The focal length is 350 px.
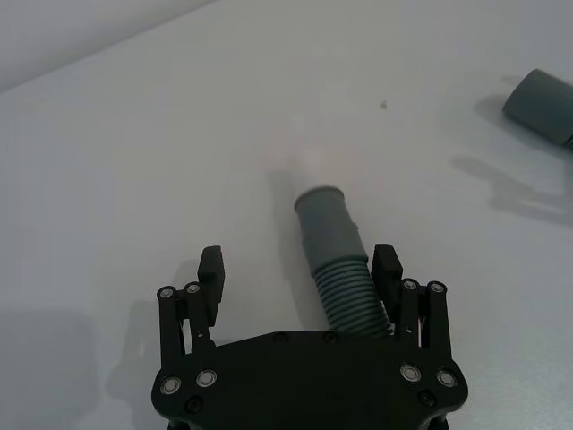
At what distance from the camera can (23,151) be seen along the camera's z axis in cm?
25.4

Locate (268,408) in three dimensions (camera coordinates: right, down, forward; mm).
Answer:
(-4, 46, 84)

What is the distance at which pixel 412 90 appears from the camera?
242 millimetres

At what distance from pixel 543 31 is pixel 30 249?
386 mm

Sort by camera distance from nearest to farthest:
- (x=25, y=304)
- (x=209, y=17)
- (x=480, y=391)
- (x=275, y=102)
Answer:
(x=480, y=391)
(x=25, y=304)
(x=275, y=102)
(x=209, y=17)

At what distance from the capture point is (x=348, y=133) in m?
0.226

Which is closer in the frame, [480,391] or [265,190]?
[480,391]

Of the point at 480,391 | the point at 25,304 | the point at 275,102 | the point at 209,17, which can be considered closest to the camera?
the point at 480,391

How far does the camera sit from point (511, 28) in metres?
0.268

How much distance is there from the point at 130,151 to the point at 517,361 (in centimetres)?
25.1

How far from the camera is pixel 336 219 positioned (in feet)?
0.535

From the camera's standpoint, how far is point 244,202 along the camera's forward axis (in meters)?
0.206

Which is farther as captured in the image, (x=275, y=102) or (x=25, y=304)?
(x=275, y=102)

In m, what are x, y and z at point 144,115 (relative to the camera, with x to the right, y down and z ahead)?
(-0.104, -0.074, 0.258)

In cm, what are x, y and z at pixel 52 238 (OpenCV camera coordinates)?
(-14.2, 1.4, 21.3)

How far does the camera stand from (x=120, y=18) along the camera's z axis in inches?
12.43

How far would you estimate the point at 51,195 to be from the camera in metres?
0.230

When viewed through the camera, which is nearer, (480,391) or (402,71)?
(480,391)

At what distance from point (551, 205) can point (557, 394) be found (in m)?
0.097

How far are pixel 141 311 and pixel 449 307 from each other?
0.155 metres

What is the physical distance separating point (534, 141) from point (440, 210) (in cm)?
8.1

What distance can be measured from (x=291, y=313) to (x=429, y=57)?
0.697 ft

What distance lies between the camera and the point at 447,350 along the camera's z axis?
0.109 m
